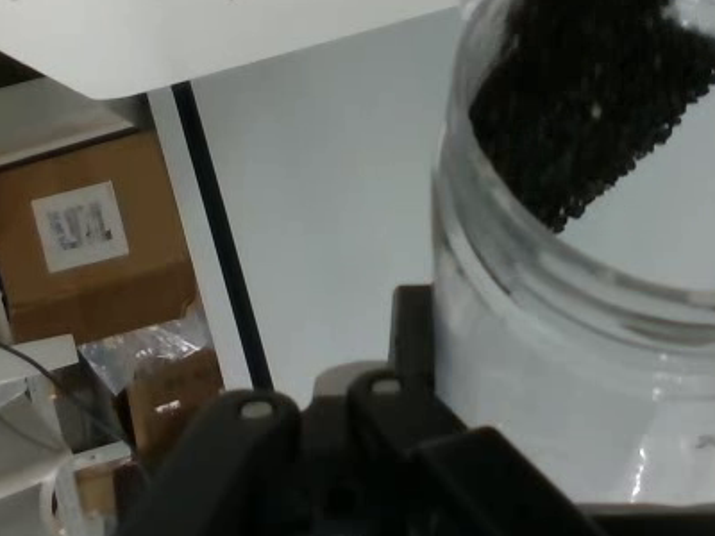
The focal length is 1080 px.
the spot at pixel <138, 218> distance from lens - 53 inches
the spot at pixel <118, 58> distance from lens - 29 inches
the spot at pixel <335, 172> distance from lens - 41 inches
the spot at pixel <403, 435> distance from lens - 5 inches
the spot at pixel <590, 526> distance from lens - 4 inches
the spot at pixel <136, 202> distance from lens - 53 inches
